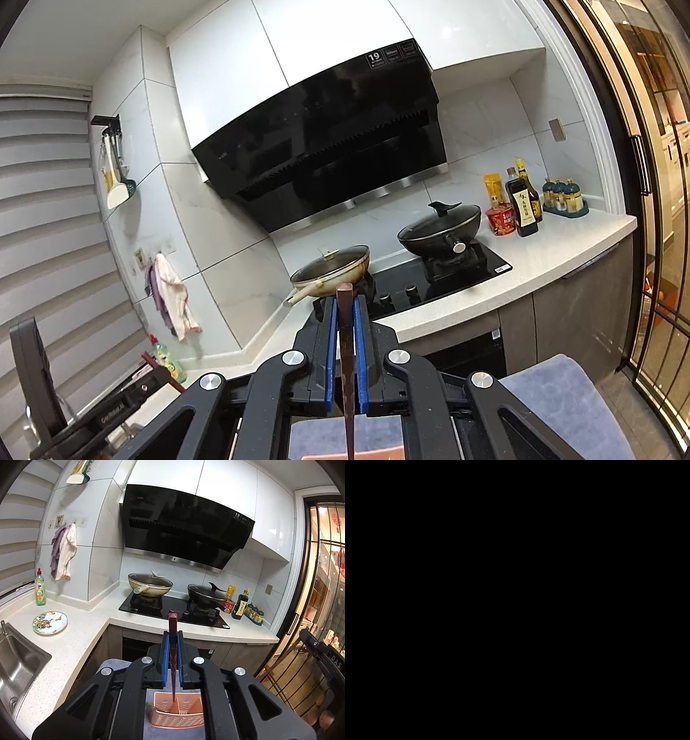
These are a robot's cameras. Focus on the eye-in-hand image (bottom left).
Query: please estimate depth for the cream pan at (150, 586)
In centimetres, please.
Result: 78 cm, roughly.
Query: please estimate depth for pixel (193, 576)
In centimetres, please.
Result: It's about 120 cm away.
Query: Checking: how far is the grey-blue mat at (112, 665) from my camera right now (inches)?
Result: Its depth is about 18 in.
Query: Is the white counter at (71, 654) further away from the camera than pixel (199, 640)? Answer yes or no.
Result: No
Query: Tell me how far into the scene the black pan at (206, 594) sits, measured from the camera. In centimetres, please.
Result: Around 87 cm.
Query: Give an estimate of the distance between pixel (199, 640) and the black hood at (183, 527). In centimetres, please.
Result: The distance is about 72 cm.
